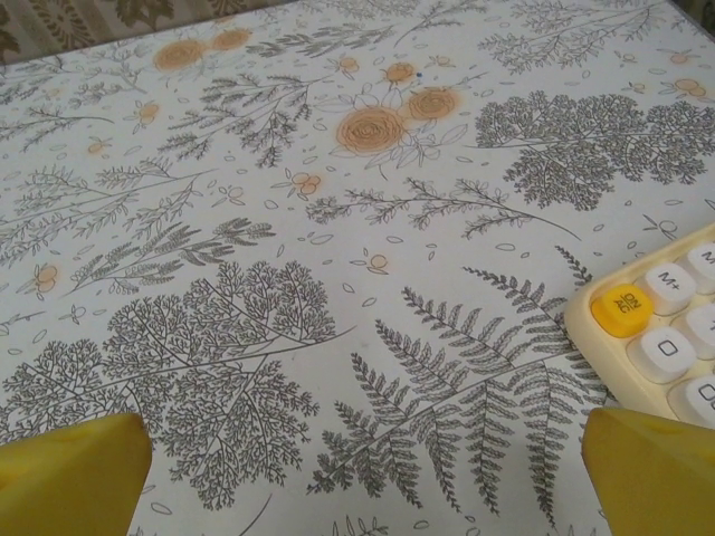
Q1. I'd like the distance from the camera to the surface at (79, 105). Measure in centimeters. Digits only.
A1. 31.1

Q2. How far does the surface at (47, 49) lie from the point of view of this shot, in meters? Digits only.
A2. 0.389

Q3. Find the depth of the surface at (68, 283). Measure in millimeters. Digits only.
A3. 224

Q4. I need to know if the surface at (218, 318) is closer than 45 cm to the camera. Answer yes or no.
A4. yes

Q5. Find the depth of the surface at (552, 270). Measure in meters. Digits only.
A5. 0.192

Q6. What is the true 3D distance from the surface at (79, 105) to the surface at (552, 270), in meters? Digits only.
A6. 0.333

